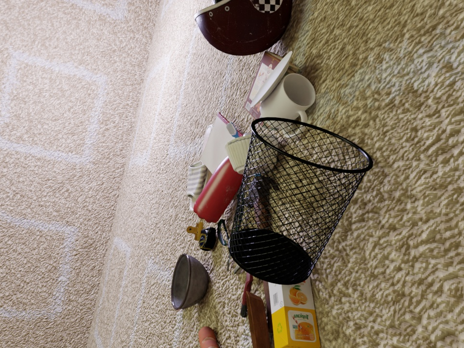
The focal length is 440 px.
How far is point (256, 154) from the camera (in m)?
0.905
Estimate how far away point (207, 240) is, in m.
1.156
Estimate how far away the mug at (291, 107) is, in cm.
86.9
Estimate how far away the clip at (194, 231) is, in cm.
127.5
